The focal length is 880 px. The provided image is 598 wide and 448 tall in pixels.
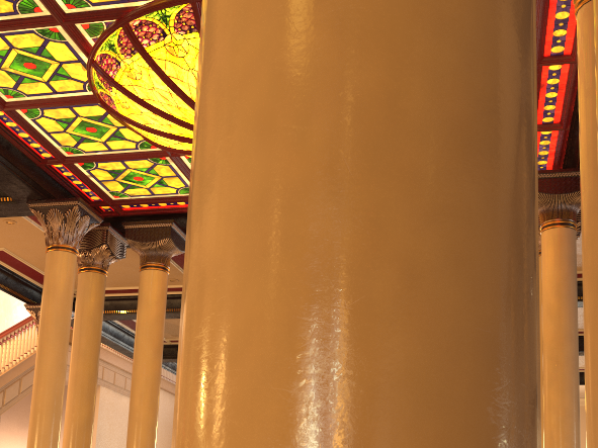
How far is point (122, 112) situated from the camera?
834 centimetres

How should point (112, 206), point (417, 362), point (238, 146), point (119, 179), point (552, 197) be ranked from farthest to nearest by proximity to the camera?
point (112, 206) → point (119, 179) → point (552, 197) → point (238, 146) → point (417, 362)

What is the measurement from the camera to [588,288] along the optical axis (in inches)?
196

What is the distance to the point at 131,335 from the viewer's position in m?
17.9

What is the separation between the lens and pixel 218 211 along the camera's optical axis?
2.62 ft

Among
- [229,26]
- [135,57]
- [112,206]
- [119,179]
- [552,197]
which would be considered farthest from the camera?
[112,206]

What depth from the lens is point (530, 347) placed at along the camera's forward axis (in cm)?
77

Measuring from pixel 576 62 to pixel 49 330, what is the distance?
614cm

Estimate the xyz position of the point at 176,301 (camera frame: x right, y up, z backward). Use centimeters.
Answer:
(-208, -134, -1511)

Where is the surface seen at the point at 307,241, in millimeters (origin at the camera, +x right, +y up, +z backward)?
(7, -15, -732)

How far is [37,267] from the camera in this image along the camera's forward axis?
546 inches

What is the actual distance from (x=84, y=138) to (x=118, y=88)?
178cm

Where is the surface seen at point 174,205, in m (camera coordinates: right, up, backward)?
(-1.56, 0.21, -11.20)

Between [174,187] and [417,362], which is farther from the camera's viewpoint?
[174,187]

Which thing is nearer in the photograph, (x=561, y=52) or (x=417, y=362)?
(x=417, y=362)

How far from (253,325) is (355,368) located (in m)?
0.10

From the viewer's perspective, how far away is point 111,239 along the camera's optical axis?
11.1 meters

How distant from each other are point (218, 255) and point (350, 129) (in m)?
0.16

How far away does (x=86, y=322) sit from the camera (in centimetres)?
1079

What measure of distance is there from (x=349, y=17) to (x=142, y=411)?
991cm

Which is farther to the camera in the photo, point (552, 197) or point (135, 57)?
point (552, 197)

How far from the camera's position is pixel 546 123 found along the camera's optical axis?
8861mm

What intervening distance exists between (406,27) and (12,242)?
12.7m
